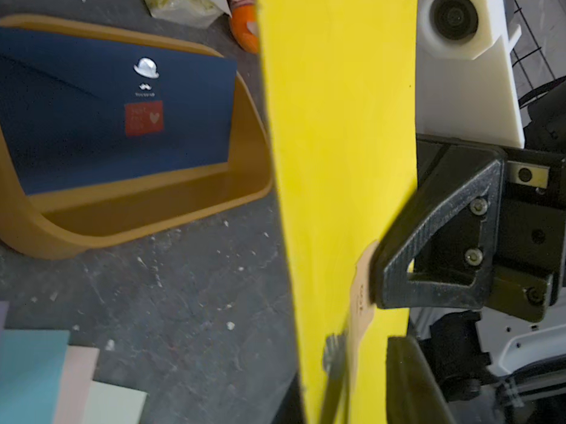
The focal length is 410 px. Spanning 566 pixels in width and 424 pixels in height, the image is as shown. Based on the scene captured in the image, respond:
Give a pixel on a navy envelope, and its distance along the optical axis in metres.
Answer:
(84, 117), 0.336 metres

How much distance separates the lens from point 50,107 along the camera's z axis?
317 mm

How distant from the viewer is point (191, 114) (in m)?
0.41

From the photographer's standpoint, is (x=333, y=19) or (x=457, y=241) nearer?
(x=333, y=19)

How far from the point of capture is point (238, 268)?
0.46m

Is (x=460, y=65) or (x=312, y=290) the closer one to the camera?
(x=312, y=290)

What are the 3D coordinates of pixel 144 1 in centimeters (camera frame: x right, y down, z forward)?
(-15.9, -23.3, 48.2)

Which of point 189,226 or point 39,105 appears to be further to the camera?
point 189,226

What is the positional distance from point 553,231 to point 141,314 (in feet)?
1.03

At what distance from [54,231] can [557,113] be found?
30.6cm

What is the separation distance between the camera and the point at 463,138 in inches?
6.76

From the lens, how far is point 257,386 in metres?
0.43

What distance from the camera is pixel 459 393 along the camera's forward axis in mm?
481

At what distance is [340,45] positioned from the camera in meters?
0.07

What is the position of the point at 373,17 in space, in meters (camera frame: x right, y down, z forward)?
(0.022, -0.046, 0.094)

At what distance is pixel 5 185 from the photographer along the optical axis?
270 mm

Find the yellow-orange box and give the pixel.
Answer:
(135, 218)

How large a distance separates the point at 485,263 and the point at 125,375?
28.5 cm

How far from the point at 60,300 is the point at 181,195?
0.12 m
